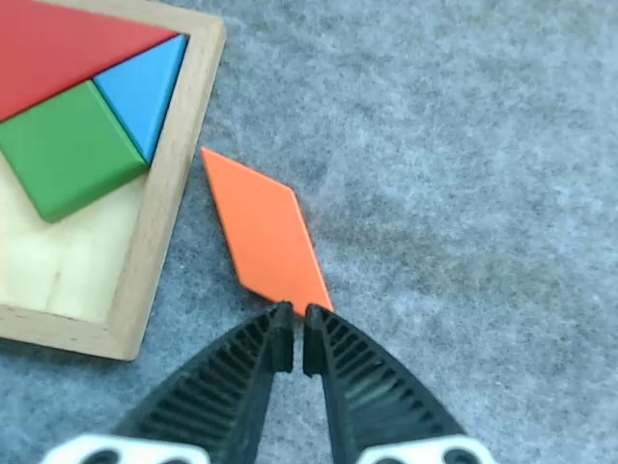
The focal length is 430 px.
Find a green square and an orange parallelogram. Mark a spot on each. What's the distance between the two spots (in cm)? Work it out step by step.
Green square: pixel (70, 152), depth ≈ 14.0 cm
Orange parallelogram: pixel (268, 242), depth ≈ 13.8 cm
Offset across the image ≈ 7.0 cm
Depth offset = 14.0 − 13.8 = 0.2 cm
Straight-line distance = √(offset across the image² + depth offset²) = √(7.0² + 0.2²) = 7.0 cm
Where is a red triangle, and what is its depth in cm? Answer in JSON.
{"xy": [54, 47], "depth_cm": 14.7}
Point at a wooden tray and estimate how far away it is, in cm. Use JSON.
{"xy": [80, 275], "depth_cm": 13.9}
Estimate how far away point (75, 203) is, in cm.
14.0
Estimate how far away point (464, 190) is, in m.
0.159
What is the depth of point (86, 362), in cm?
13.4
